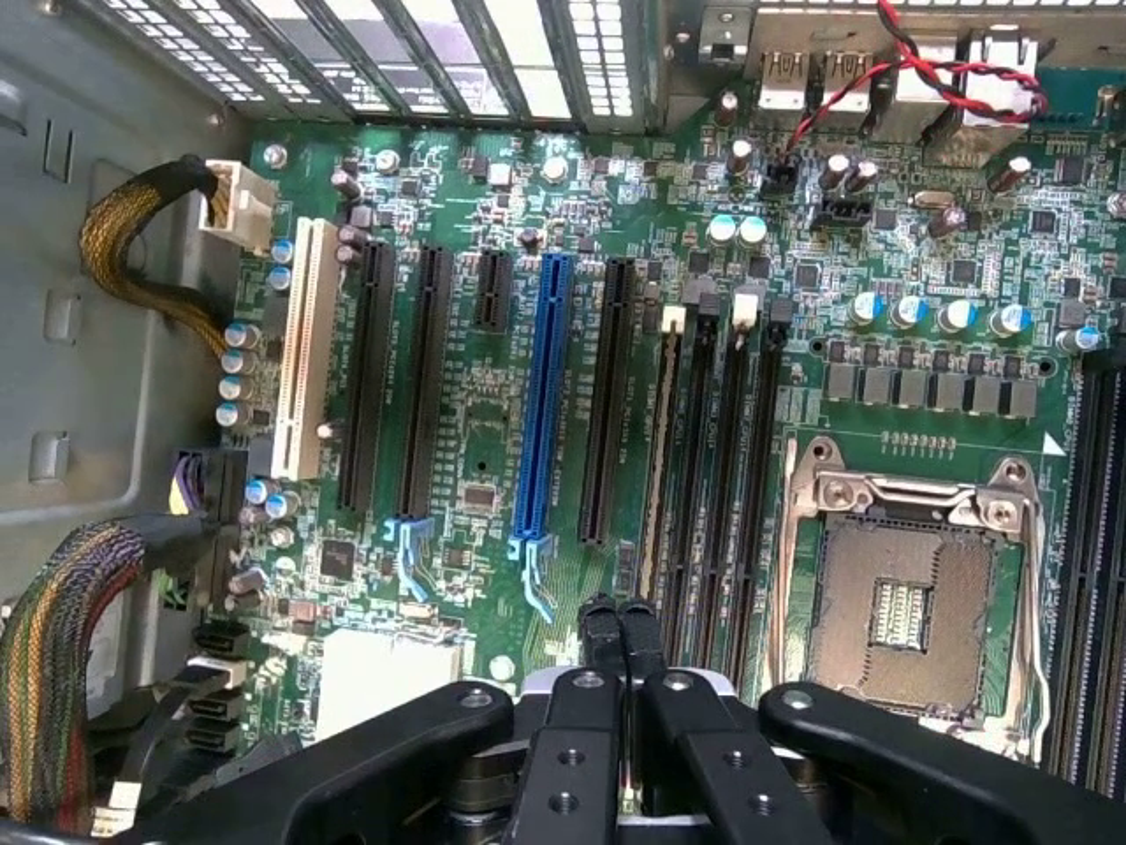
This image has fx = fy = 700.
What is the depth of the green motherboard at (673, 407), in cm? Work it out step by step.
Real size ≈ 26.0 cm
Opposite edges: (260, 400), (1076, 415)
Size in the image = √((1076 - 260)² + (415 - 400)²) = 816 px
Distance = focal length × real size / size in the image = 700 × 26.0 / 816 = 22.3 cm
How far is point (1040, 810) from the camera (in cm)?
7.5
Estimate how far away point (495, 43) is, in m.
0.18
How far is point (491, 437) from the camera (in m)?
0.23
